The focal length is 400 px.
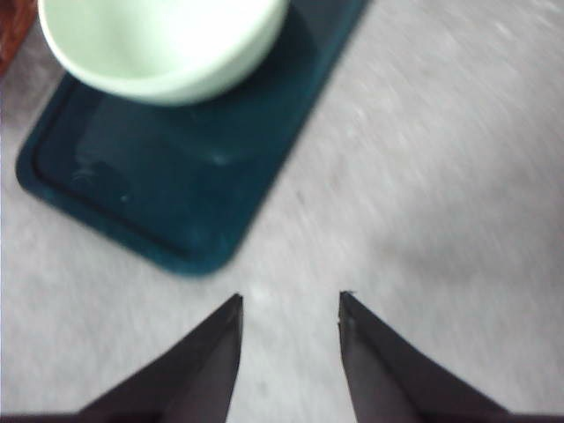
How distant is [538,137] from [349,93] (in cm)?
10.1

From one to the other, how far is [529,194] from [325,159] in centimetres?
10.5

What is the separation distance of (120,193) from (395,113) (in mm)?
169

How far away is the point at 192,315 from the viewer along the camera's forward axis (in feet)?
0.740

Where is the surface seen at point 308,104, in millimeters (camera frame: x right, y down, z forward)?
(11, -61, 228)

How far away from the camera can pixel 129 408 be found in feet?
0.223

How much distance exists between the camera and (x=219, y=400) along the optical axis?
9.5cm

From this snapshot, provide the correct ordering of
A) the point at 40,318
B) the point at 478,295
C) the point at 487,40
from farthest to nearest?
1. the point at 40,318
2. the point at 487,40
3. the point at 478,295

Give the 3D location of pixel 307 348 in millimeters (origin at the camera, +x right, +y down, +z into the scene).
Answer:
(9, 73, 210)

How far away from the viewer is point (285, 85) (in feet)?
0.770

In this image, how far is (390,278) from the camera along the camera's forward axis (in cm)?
20.8

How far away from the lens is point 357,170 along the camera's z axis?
0.222 m

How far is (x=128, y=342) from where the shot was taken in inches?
9.05

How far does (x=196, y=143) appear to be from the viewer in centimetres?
24.0

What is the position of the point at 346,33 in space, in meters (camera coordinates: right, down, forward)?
(0.033, -0.103, 0.231)

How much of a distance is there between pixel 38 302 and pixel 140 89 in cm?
15.3

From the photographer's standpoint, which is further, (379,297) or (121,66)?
(121,66)

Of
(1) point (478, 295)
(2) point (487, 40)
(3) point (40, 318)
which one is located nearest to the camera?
(1) point (478, 295)

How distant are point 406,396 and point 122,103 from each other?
0.245m

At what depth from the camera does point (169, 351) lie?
0.088 meters

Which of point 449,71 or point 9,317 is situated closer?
point 449,71

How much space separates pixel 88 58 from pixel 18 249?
132mm
